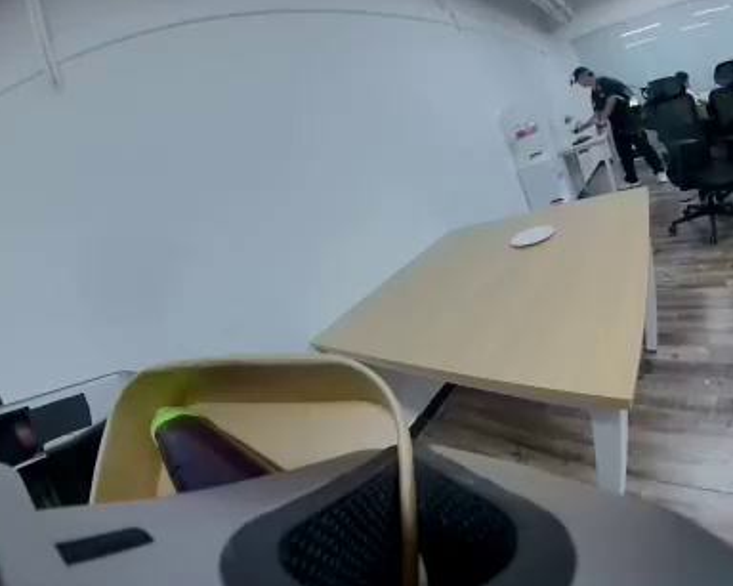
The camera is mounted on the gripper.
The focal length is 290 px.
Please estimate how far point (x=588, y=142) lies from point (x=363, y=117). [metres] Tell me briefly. Going straight from point (x=588, y=142) to point (x=363, y=117) covers 2.47 metres.
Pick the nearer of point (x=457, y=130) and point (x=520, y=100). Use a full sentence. In the depth comparison of point (x=457, y=130) and point (x=520, y=100), the closer one is point (x=457, y=130).
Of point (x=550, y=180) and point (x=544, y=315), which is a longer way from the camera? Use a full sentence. Of point (x=550, y=180) and point (x=544, y=315), the more distant from the viewpoint is point (x=550, y=180).
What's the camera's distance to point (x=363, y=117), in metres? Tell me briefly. Point (x=363, y=117) has a depth from the camera of 1.23 metres.
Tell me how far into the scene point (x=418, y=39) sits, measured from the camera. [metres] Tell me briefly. The image puts point (x=418, y=39) at a depth of 1.46 metres.
